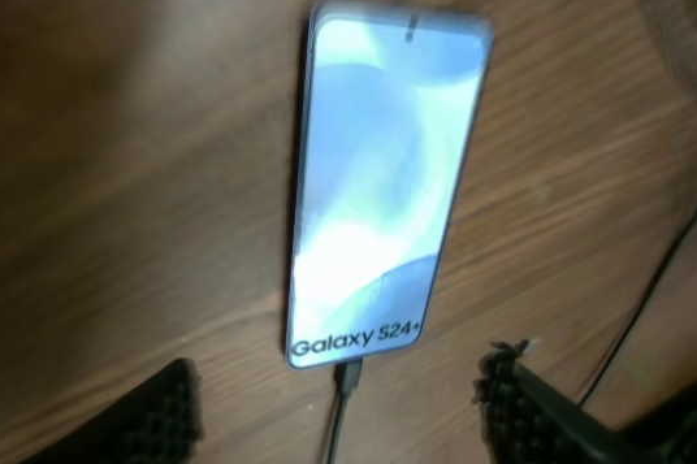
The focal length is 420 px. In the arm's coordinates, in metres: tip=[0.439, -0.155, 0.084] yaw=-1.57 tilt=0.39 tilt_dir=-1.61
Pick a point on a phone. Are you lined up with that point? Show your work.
Phone: pixel (398, 59)
Where the gripper would land: (242, 218)
Error right in the picture ≈ 0.060 m
Error up in the picture ≈ 0.060 m
Picture right, in the arm's axes = (cos(yaw), sin(yaw)) = (cos(-1.57), sin(-1.57)) = (0.001, -1.000)
Picture up, in the arm's axes = (-sin(yaw), cos(yaw)) = (1.000, 0.001)
Move = error right × picture right + error up × picture up = 0.060 × (0.001, -1.000) + 0.060 × (1.000, 0.001) = (0.060, -0.060) m
Goal = tip + move = (0.439, -0.155) + (0.060, -0.060) = (0.499, -0.215) m
Length of the move = √(0.060² + (-0.060)²) = 0.085 m
Lined up (within 0.02 m)? 0.085 ≥ 0.02, so no
